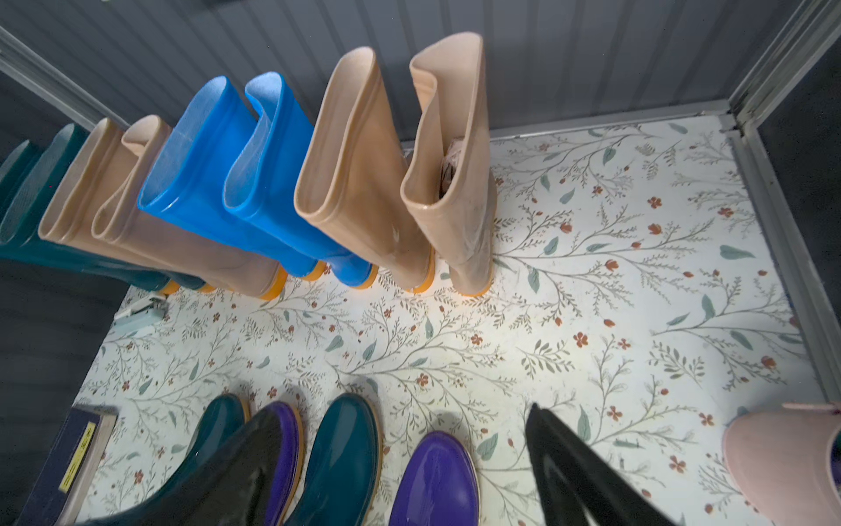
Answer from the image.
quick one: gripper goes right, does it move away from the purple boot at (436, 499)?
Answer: No
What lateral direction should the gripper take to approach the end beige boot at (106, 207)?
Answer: Left
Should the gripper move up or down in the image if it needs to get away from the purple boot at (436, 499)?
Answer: Up
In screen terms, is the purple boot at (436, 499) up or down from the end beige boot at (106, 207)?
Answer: Down
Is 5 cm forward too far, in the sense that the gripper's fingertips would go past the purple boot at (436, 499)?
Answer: No
